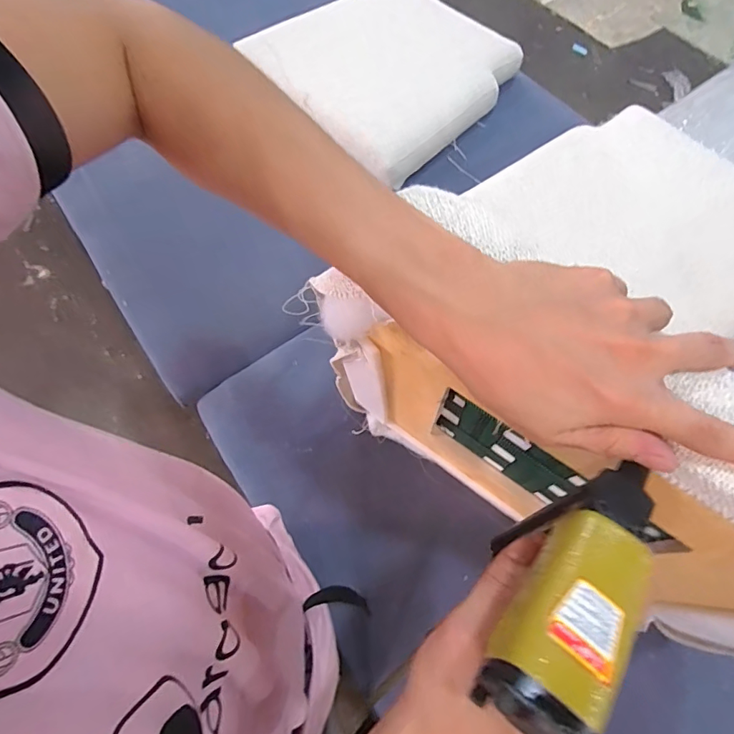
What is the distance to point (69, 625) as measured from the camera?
19.2cm

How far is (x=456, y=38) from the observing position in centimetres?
101.9

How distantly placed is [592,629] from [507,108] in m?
1.08

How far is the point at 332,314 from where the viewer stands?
332 millimetres

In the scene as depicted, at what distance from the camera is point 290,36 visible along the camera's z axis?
1006 millimetres

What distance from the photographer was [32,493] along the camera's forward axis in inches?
7.49

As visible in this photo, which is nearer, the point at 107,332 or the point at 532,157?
the point at 532,157

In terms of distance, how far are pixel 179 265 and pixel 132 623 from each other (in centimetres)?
68.5

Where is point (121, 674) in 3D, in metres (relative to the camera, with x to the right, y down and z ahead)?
(-0.102, 0.128, 0.214)

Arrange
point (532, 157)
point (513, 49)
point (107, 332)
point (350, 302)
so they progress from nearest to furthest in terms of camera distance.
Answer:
point (350, 302), point (532, 157), point (513, 49), point (107, 332)

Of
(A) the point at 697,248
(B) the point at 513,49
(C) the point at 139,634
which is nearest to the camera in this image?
(C) the point at 139,634

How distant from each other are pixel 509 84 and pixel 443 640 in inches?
45.25

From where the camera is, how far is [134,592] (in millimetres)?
229

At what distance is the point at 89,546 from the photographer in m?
0.21

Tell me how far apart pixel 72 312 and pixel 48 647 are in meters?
1.75

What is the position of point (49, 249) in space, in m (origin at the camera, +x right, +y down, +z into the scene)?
(-1.169, -0.444, 1.851)

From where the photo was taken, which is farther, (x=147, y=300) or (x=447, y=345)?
(x=147, y=300)

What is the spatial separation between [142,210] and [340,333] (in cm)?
61.1

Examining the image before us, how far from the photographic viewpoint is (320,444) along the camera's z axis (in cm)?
72.8

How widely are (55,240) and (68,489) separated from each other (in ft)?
6.59

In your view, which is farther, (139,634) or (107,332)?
(107,332)

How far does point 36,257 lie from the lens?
1.84 meters

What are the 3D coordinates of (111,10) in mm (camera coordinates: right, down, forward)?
(-127, -180, 243)
